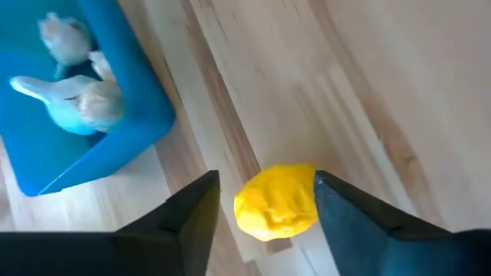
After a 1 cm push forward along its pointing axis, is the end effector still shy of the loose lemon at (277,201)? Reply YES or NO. YES
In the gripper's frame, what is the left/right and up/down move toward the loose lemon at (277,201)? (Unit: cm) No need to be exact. 1 to the right, then 3 down
